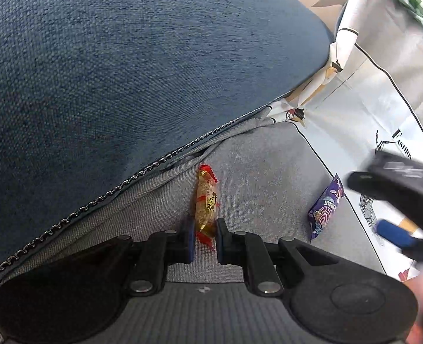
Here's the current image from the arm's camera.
Say the depth of the blue sofa cushion at (124, 77). Answer in a sentence.

Looking through the camera, the blue sofa cushion at (124, 77) is about 5.6 cm away.

Say the depth of point (266, 191). Answer in a sentence.

Looking through the camera, point (266, 191) is about 23.0 cm away.

Say the depth of point (241, 248). Answer in a sentence.

Looking through the camera, point (241, 248) is about 9.5 cm away.

Say the depth of point (343, 41). Answer in a sentence.

Looking through the camera, point (343, 41) is about 27.8 cm away.

Say the depth of point (197, 76). Answer in a sentence.

Looking through the camera, point (197, 76) is about 8.4 cm away.

Say the depth of point (357, 219). Answer in a sentence.

Looking through the camera, point (357, 219) is about 30.8 cm away.

